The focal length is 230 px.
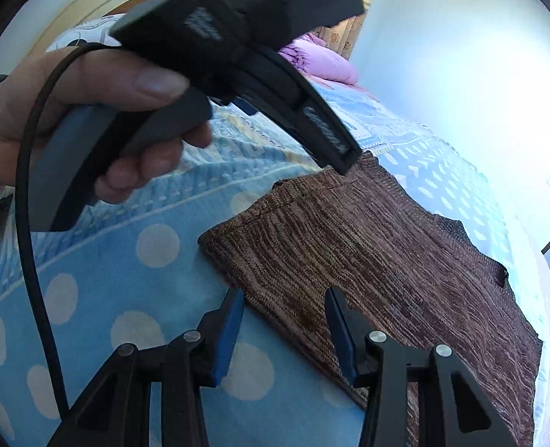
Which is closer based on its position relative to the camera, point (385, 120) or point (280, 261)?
point (280, 261)

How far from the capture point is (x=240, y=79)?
7.9cm

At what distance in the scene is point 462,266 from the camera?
7.46 inches

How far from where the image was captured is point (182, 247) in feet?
0.420

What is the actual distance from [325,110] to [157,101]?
0.072m

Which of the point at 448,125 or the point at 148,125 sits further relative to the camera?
the point at 448,125

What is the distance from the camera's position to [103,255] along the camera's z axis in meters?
0.107

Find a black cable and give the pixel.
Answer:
(29, 237)

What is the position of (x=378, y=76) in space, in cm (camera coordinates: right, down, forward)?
(96.1, -140.2, 169.3)

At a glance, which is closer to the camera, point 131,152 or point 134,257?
point 131,152

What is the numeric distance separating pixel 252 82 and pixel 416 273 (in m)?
0.183

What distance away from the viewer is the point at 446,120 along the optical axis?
4.670ft

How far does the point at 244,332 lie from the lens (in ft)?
0.348

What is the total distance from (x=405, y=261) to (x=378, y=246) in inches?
1.19

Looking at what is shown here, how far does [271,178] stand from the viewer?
198 millimetres

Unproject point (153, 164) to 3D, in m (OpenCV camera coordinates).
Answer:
(-0.056, -0.027, 0.094)

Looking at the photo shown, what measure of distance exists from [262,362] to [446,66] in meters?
2.322

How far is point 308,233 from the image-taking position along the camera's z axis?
16.2cm
